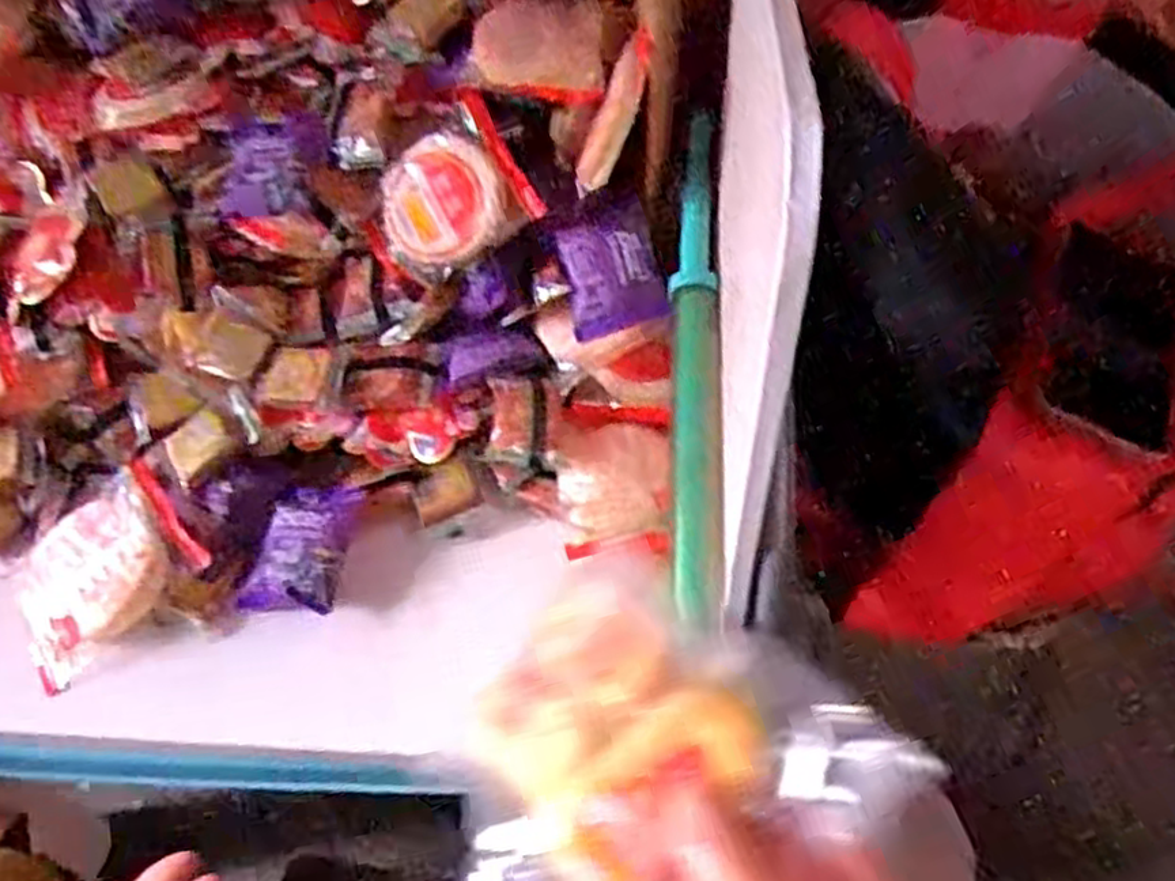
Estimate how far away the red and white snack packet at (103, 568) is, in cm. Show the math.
Edge pixels: (127, 468), (48, 695)
True span ≈ 14.3 cm
Apparent span = √((127 - 48)² + (695 - 468)²) = 240 px
Focal length ≈ 930 px
Depth = focal length × true span / apparent span = 930 × 14.3 / 240 = 55.4 cm
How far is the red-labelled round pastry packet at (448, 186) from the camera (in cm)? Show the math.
Edge pixels: (371, 245), (513, 157)
True span ≈ 11.2 cm
Apparent span = √((513 - 371)² + (245 - 157)²) = 167 px
Depth = focal length × true span / apparent span = 930 × 11.2 / 167 = 62.4 cm
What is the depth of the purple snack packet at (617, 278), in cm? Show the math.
Edge pixels: (598, 196), (631, 328)
True span ≈ 8.7 cm
Apparent span = √((631 - 598)² + (328 - 196)²) = 136 px
Depth = focal length × true span / apparent span = 930 × 8.7 / 136 = 59.5 cm
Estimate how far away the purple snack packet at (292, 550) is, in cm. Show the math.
Edge pixels: (318, 487), (282, 609)
True span ≈ 7.7 cm
Apparent span = √((318 - 282)² + (609 - 487)²) = 127 px
Depth = focal length × true span / apparent span = 930 × 7.7 / 127 = 56.4 cm
